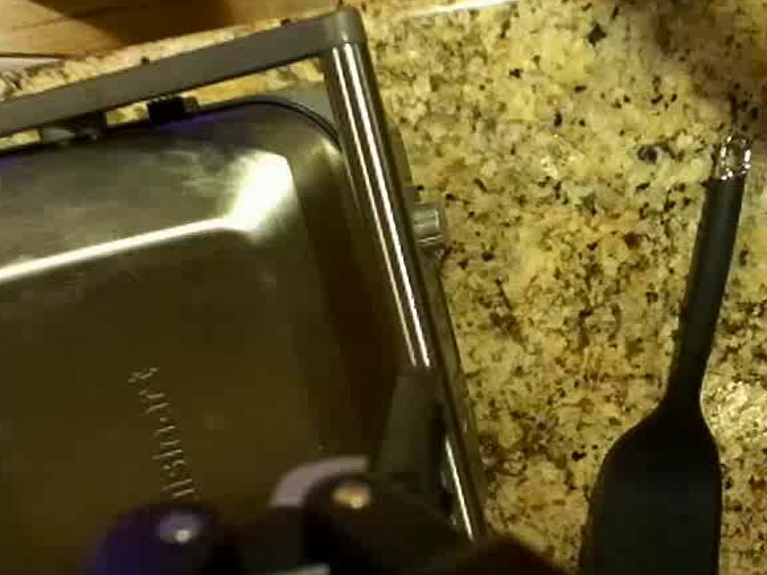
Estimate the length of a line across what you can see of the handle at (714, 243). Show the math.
True size ≈ 17.7 cm
Opposite edges: (683, 401), (737, 135)
Apparent size = √((737 − 683)² + (401 − 135)²) = 271 px
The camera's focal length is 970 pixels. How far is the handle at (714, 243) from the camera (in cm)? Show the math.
Distance = focal length × true size / apparent size = 970 × 17.7 / 271 = 63.4 cm
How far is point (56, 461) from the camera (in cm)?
42.0
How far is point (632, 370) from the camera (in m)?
0.64
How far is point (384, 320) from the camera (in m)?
0.44
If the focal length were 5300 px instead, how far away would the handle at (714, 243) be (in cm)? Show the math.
Distance = focal length × true size / apparent size = 5300 × 17.7 / 271 = 346.2 cm
